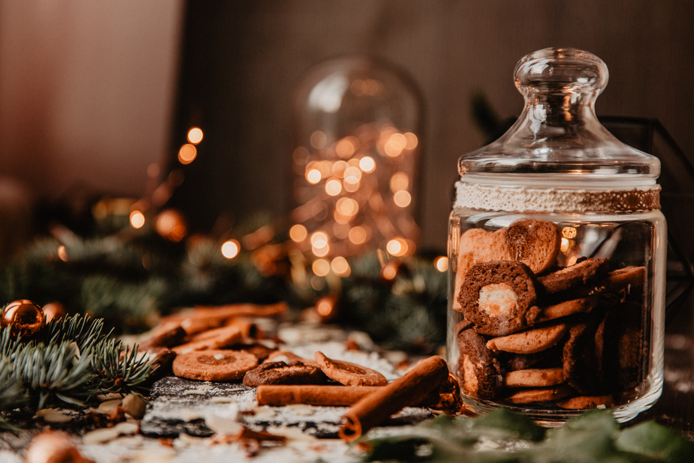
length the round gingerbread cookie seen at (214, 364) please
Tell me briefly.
About 5.2 centimeters.

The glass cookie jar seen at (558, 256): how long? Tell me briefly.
Around 19.4 centimeters long.

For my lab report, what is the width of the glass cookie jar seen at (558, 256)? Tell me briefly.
Best guess: 11.1 centimeters.

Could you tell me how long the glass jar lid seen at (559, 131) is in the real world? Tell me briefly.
Looks like 10.2 centimeters.

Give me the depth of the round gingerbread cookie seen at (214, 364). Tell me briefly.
44.8 centimeters.

